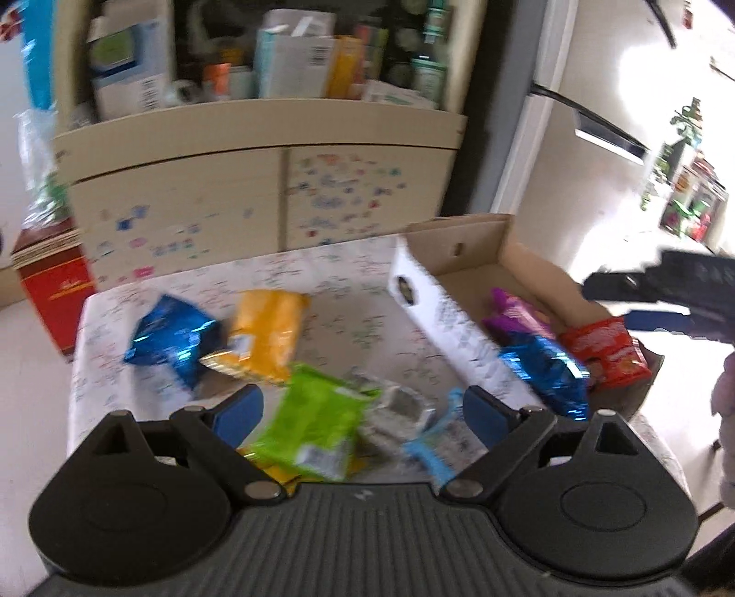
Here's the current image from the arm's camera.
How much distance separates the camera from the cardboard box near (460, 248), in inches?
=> About 16.4 inches
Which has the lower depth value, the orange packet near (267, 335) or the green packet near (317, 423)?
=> The green packet
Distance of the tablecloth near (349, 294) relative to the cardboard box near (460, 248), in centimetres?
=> About 15.2 centimetres
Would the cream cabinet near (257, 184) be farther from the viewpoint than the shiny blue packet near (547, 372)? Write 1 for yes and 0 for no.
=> 1
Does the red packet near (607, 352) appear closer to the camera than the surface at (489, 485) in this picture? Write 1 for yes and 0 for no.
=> 0
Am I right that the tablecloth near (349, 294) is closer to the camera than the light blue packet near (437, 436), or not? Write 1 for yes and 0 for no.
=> 0
